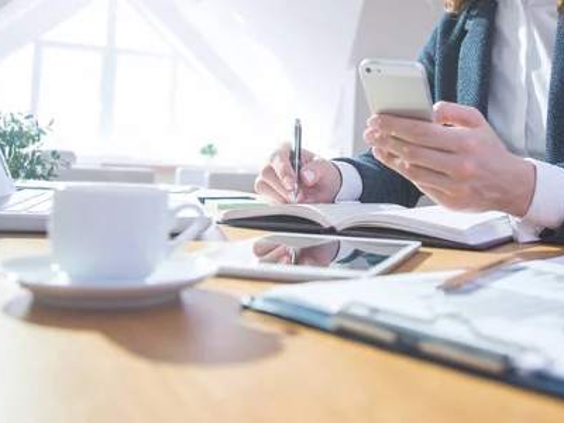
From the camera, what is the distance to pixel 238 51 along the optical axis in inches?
214

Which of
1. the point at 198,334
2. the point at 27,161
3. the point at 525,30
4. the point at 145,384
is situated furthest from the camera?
the point at 27,161

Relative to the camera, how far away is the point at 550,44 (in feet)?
4.20

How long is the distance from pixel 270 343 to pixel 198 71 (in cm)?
591

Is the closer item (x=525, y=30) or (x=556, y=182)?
(x=556, y=182)

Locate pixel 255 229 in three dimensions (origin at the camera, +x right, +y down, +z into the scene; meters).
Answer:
(-0.04, 0.02, 0.94)

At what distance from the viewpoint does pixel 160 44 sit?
6.08 metres

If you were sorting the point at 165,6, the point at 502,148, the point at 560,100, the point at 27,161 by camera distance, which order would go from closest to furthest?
the point at 502,148 → the point at 560,100 → the point at 27,161 → the point at 165,6

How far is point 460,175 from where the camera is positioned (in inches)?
28.4

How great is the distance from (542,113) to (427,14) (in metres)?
2.40

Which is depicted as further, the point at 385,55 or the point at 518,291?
the point at 385,55

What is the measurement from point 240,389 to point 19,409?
9cm

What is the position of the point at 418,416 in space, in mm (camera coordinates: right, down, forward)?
(58, 88, 289)

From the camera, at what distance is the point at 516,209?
0.79m

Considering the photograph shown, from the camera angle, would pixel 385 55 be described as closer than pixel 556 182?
No

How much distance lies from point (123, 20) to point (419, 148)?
567 centimetres

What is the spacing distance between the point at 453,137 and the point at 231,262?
27 cm

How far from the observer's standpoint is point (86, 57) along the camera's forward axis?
585 cm

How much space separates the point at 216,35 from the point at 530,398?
546cm

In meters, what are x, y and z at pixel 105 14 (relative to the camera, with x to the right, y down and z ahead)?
(-1.49, -1.66, 5.84)

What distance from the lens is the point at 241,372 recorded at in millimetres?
340

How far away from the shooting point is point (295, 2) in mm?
4044

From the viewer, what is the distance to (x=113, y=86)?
596 cm
